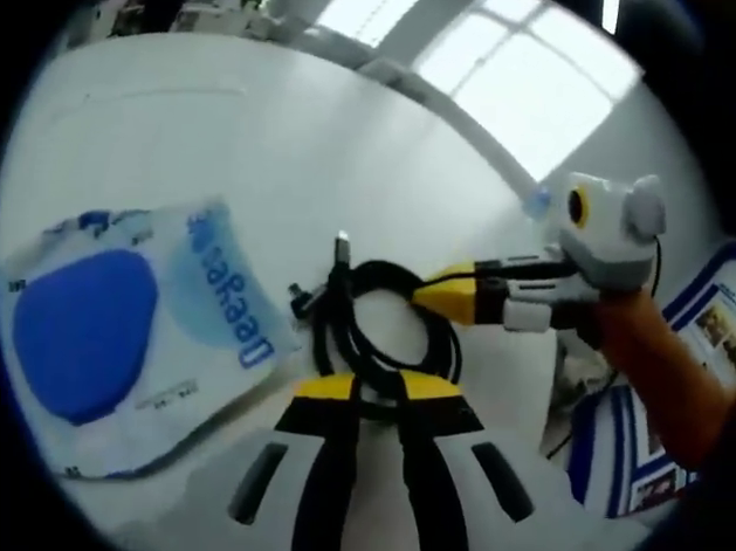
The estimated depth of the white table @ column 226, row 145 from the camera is 171mm.
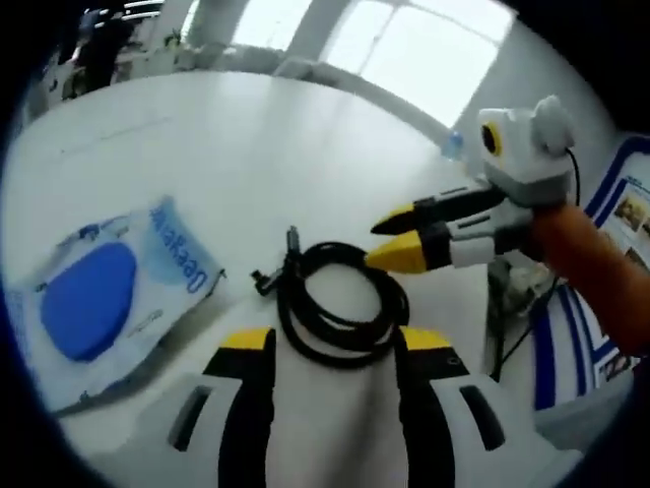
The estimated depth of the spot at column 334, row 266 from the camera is 190mm.
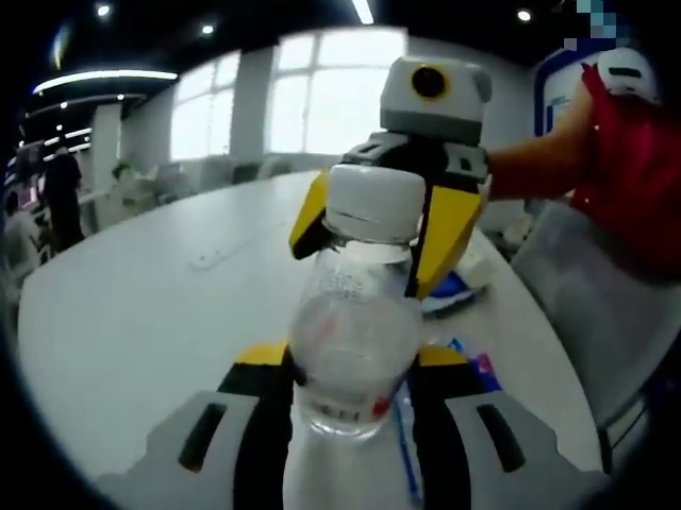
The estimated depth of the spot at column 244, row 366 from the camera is 78mm.
